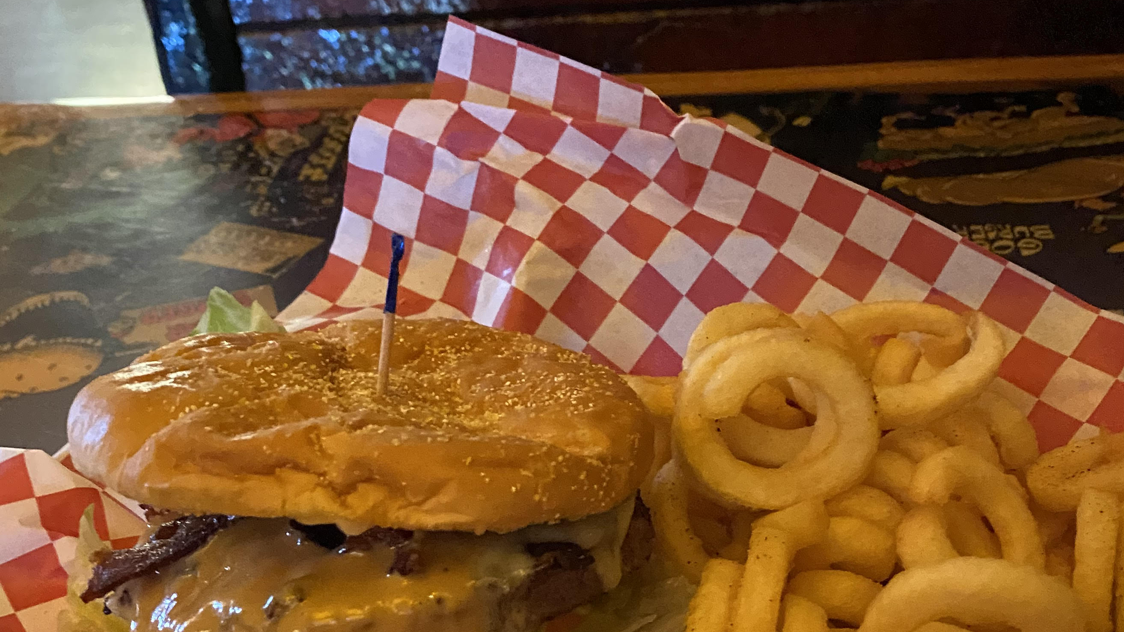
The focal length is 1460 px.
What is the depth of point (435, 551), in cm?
28.5
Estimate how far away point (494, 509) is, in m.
0.275
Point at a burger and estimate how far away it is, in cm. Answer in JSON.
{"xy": [368, 573], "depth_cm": 28.0}
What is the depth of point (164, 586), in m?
0.291
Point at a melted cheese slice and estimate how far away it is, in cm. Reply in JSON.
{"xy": [346, 599], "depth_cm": 27.7}
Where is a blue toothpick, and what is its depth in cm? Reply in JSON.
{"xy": [389, 313], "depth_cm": 29.6}
